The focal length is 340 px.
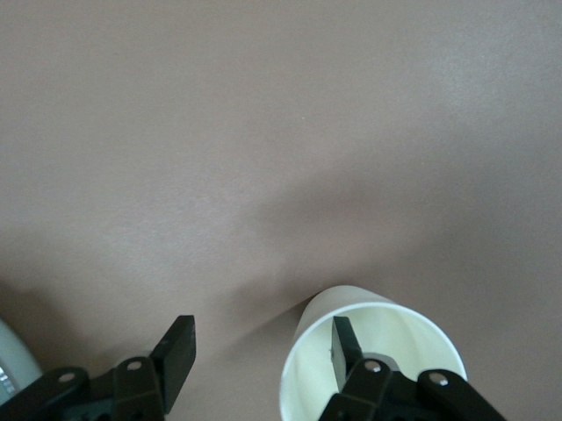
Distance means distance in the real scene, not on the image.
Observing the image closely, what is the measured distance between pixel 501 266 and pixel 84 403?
232 mm

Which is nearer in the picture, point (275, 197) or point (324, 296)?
point (324, 296)

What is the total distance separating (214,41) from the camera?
0.22 metres

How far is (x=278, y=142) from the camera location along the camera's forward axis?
0.730 feet

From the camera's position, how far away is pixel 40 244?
228mm

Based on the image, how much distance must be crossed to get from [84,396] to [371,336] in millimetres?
165

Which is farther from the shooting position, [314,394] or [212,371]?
[212,371]

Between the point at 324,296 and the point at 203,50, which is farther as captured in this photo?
the point at 203,50

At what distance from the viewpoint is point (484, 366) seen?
21.7cm

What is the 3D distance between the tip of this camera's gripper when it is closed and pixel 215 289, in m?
0.07

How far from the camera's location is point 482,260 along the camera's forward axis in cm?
21.7

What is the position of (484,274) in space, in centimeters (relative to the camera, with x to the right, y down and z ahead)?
(12.9, 3.9, 21.7)

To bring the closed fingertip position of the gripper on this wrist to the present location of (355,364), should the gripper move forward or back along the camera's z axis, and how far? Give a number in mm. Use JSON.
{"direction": "back", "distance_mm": 50}

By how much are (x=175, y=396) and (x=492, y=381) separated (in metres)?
0.20

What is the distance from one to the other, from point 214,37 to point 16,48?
0.14 metres

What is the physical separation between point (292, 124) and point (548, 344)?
0.22m

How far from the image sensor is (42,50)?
22.8 centimetres

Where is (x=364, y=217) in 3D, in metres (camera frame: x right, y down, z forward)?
(0.052, 0.002, 0.220)

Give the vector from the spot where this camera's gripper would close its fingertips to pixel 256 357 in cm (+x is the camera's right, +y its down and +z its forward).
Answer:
(-0.7, 3.2, 5.8)

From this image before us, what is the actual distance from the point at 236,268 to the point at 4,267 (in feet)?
0.52

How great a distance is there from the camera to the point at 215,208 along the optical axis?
224mm

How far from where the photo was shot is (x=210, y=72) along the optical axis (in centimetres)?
22.4

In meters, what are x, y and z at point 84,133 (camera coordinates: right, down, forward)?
(-0.134, -0.054, 0.227)

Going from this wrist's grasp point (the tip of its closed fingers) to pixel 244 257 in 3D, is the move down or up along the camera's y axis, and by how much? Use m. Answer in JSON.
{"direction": "up", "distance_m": 0.034}

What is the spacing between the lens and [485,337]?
0.22 meters
